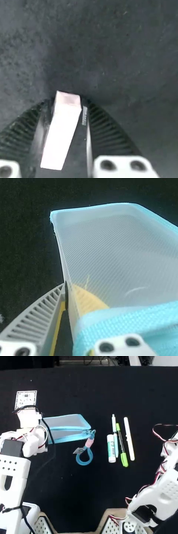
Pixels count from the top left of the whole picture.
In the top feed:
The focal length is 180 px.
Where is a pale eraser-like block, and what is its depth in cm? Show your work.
Pixel: (61, 135)
Endpoints: (49, 129), (73, 134)
Size in the image = sqrt((73 - 49)^2 + (134 - 129)^2) = 25 px
Actual size: about 1.7 cm
Distance from the camera = focal length * actual size / size in the image = 180 * 1.7 / 25 = 12.2 cm
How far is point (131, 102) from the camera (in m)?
0.119
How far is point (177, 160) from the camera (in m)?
0.144
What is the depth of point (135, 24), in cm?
9.4
